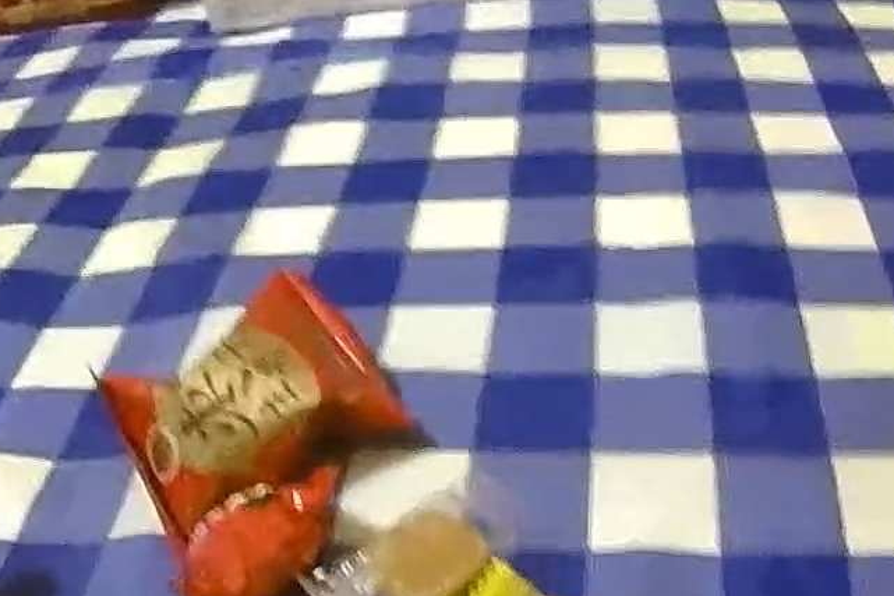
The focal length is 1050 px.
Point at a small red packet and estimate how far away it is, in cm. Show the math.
Position in the image: (290, 383)
Edges: (133, 454), (365, 344)
Span in pixels = √((365 - 133)² + (454 - 344)²) = 257 px
Actual span ≈ 5.8 cm
Depth = focal length · actual span / span in pixels = 1050 · 5.8 / 257 = 23.7 cm
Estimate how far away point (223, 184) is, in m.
0.347
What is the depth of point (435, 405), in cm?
24.9
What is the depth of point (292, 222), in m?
0.322
